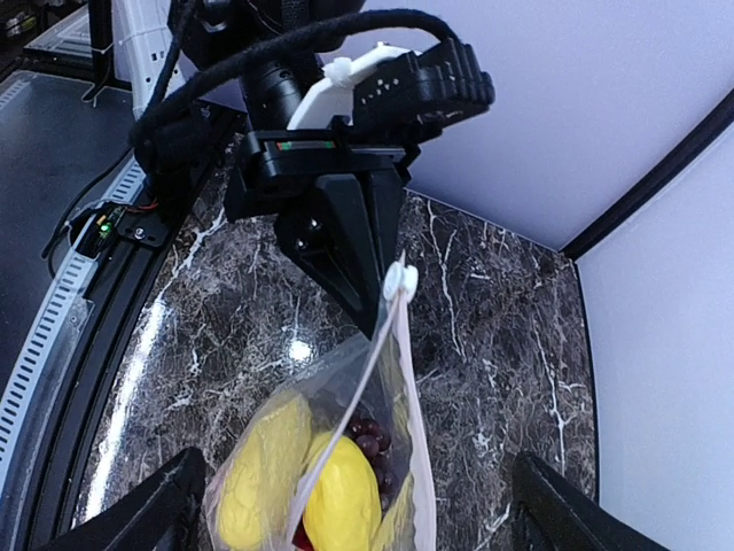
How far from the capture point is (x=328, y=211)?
0.574 feet

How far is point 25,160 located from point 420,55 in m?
0.64

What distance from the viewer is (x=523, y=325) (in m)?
0.60

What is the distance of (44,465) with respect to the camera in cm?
29.0

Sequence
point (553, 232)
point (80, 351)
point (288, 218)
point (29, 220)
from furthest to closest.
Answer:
point (553, 232)
point (29, 220)
point (80, 351)
point (288, 218)

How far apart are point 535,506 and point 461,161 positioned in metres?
0.65

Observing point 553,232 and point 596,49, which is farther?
point 553,232

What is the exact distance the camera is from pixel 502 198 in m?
0.71

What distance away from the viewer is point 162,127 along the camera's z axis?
15.01 inches

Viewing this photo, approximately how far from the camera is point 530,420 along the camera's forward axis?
0.52m

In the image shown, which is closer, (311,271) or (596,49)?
(311,271)

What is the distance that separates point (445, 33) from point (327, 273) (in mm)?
131

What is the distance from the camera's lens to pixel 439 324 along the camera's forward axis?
547mm

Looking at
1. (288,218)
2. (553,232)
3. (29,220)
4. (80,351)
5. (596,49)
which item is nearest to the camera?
(288,218)

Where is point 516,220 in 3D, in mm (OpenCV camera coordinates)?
(326, -113, 750)

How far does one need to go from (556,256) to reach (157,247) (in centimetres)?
70.9

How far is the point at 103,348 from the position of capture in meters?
0.38

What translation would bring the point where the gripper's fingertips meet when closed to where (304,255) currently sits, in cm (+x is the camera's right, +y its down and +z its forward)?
(-2.8, -6.3, 11.4)

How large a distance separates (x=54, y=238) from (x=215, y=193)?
239 millimetres

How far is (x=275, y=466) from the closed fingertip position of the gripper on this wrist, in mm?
163

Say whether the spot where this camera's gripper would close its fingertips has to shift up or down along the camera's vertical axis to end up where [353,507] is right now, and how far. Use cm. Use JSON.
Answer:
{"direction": "down", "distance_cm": 10.9}

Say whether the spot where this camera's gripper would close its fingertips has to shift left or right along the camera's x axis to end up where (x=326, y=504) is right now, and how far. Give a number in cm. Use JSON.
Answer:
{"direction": "left", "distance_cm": 2.1}

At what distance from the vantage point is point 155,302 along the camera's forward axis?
0.43 m

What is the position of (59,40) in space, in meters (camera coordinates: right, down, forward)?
(-0.656, -0.519, 0.584)

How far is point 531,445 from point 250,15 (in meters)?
0.59

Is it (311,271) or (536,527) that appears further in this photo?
(311,271)

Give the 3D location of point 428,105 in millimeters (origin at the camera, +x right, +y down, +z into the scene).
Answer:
(24, -57, 121)
